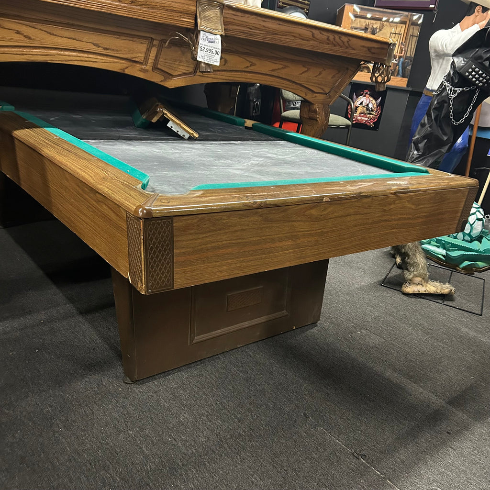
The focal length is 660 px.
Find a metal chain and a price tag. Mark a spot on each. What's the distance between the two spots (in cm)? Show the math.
Metal chain: pixel (453, 94), depth: about 468.6 cm
Price tag: pixel (209, 48), depth: about 317.4 cm
Difference in the image plane: about 166.7 cm
Depth difference = 468.6 - 317.4 = 151.2 cm
Straight-line distance = sqrt(difference in the image plane^2 + depth difference^2) = sqrt(166.7^2 + 151.2^2) = 225.1 cm
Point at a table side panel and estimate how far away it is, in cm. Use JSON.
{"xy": [308, 231], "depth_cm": 245.9}
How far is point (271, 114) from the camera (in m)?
6.035
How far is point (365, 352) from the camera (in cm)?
328.3
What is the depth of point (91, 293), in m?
3.502
